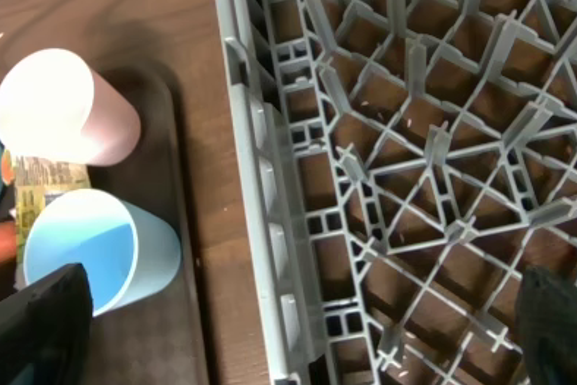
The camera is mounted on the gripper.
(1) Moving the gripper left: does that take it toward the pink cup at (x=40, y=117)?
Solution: yes
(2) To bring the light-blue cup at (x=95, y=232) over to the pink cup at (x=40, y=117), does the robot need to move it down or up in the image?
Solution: up
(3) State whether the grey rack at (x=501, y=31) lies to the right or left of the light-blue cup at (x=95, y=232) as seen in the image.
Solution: right
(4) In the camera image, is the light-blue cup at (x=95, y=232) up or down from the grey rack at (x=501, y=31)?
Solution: down
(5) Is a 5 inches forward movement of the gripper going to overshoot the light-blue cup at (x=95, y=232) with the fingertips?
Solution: no
